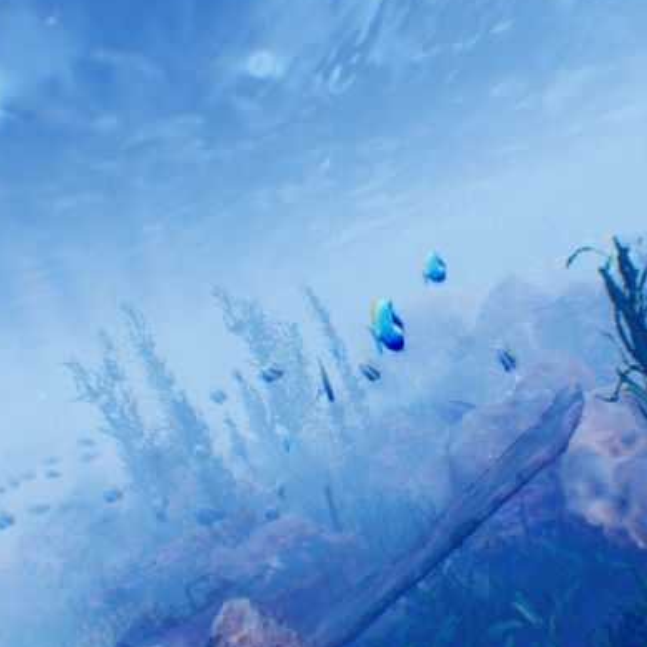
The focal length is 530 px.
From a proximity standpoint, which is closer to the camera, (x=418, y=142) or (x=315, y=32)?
(x=315, y=32)

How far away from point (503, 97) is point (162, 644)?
27.1 m

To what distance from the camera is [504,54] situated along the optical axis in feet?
71.2

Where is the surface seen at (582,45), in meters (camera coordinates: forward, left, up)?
(23.93, -11.71, 12.30)

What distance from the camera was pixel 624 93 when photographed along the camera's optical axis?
34.7 m

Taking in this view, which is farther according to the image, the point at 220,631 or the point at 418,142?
the point at 418,142

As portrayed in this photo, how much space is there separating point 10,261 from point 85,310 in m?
12.3

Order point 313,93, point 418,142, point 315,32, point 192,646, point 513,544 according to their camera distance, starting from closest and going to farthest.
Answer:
point 192,646 < point 513,544 < point 315,32 < point 313,93 < point 418,142

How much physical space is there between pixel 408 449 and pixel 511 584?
11.0 m

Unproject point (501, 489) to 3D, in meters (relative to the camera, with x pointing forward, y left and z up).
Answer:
(6.20, -2.22, -2.07)

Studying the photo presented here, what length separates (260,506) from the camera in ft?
46.8

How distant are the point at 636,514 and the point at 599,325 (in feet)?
39.5

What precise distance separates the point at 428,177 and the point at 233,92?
2145cm

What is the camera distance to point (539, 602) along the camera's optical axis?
6.60m

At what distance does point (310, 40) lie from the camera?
1601cm

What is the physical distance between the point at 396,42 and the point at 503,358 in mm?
14106

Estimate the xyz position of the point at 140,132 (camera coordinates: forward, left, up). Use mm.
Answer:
(17428, 5345, 5629)

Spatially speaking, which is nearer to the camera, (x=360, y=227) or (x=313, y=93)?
(x=313, y=93)

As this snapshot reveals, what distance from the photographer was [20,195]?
18.5 m

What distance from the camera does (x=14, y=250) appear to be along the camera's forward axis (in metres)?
22.4

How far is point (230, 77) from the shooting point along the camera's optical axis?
16.3m

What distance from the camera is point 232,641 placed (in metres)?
5.35

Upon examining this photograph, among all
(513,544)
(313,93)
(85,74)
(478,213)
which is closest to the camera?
(513,544)
